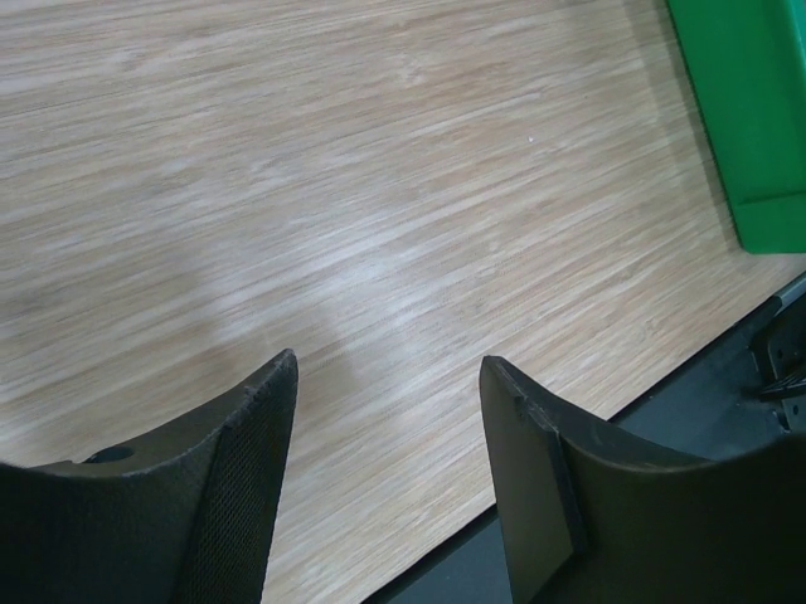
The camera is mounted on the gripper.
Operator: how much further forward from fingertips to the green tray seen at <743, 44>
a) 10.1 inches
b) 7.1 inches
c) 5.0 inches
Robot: b
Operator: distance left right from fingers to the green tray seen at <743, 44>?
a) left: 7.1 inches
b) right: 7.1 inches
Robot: b
